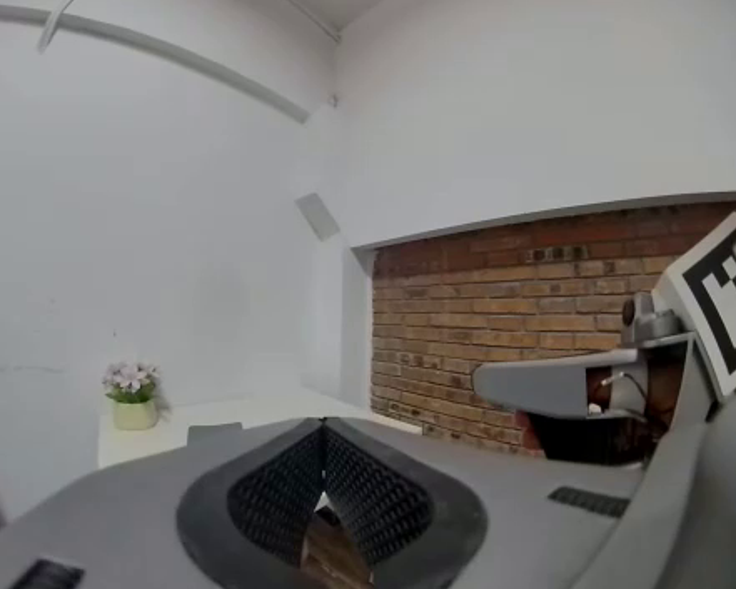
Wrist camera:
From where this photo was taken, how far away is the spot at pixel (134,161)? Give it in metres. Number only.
0.584
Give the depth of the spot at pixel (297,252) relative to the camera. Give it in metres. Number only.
1.170
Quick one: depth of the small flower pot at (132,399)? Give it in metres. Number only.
0.487
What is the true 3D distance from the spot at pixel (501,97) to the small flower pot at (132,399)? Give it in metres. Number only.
1.629
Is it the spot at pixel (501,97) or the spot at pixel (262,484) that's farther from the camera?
spot at pixel (501,97)
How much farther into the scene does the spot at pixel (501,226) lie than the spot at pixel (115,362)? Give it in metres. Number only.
0.415
